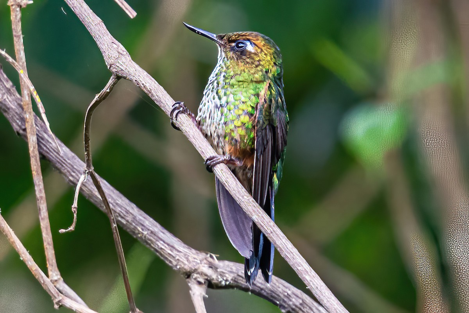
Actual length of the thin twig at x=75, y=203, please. around 1.9 cm
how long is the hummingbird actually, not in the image around 9.1 cm
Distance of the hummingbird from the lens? around 24.3 cm
